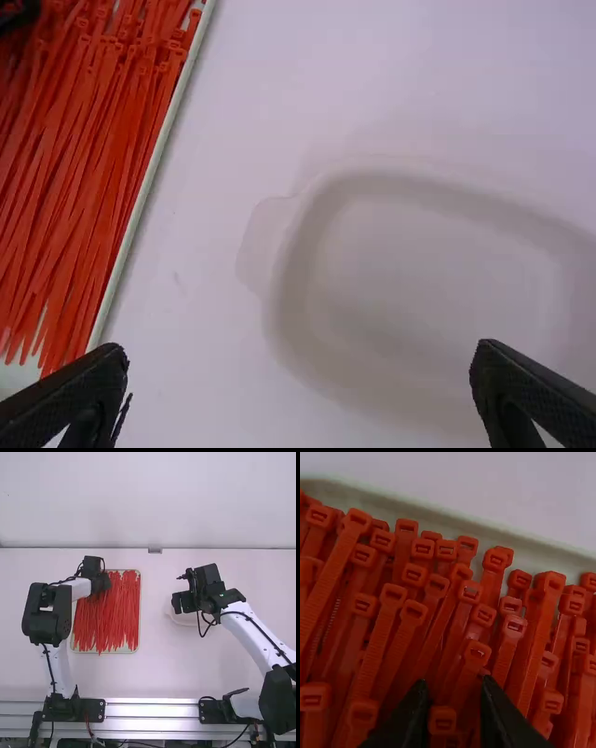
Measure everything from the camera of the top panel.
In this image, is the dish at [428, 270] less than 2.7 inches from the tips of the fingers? no
